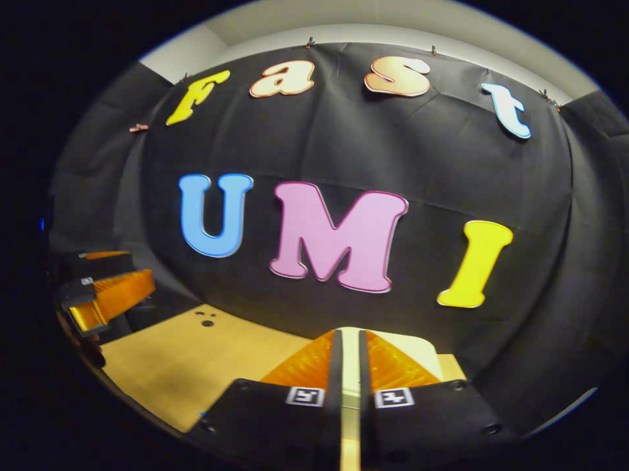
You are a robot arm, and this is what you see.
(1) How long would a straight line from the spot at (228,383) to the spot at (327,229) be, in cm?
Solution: Around 55.4 cm.
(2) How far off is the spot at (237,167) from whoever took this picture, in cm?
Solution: Estimated at 58.3 cm.
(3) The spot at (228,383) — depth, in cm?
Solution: Roughly 39.4 cm from the viewpoint.
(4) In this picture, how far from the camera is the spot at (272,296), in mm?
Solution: I'd estimate 675 mm.
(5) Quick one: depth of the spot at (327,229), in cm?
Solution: The depth is 54.3 cm.
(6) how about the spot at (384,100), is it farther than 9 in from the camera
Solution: yes
